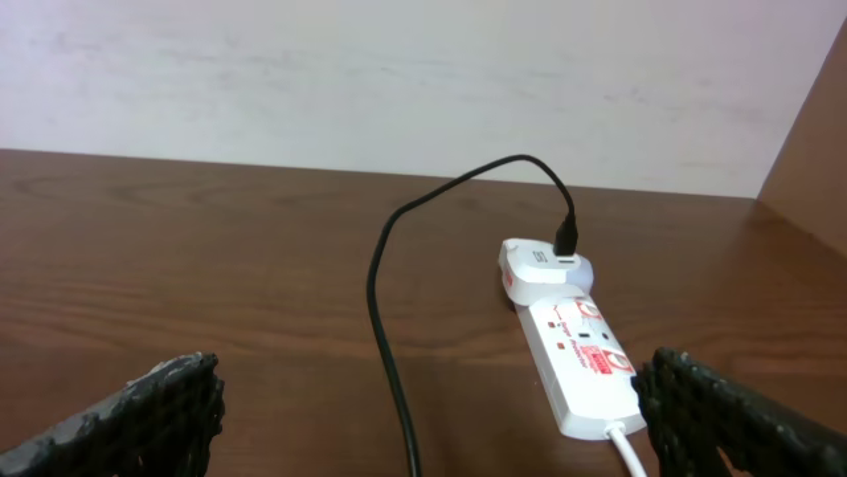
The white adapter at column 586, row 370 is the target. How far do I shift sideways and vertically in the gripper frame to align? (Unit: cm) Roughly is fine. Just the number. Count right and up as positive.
(12, -14)
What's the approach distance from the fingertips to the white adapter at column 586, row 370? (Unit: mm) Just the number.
164
